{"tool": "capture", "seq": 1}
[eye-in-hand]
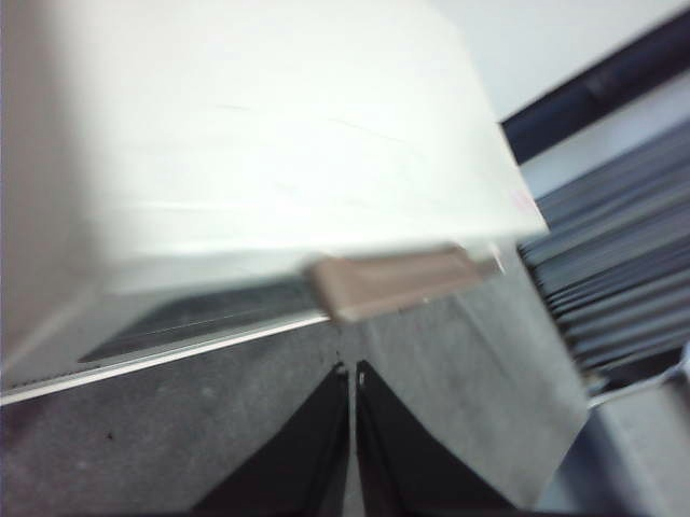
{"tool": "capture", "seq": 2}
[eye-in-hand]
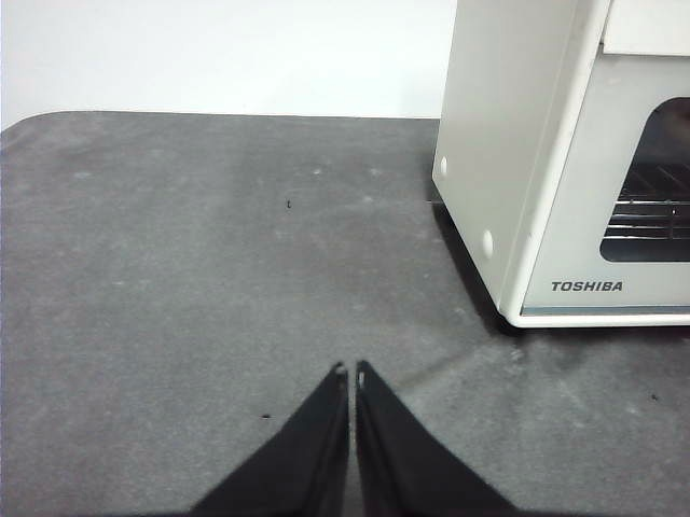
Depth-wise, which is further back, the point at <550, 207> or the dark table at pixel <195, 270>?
The dark table at pixel <195, 270>
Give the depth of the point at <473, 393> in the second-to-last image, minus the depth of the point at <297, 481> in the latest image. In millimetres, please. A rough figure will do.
547 mm
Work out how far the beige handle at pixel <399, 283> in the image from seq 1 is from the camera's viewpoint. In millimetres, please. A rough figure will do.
221 mm
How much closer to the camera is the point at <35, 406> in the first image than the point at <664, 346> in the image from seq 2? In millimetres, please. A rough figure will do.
46 mm
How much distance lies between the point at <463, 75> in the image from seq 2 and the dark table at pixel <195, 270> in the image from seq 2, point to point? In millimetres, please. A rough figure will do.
238 mm
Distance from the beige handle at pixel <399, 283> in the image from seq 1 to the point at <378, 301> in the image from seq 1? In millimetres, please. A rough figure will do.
21 mm
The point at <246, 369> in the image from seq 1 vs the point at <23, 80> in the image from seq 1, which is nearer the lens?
The point at <23, 80> in the image from seq 1
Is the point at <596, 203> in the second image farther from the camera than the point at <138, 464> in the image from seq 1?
No
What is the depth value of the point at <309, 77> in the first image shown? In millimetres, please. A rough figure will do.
204 mm
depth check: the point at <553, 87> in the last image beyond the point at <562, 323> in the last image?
No
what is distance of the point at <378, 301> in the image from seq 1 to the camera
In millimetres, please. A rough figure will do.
204 mm
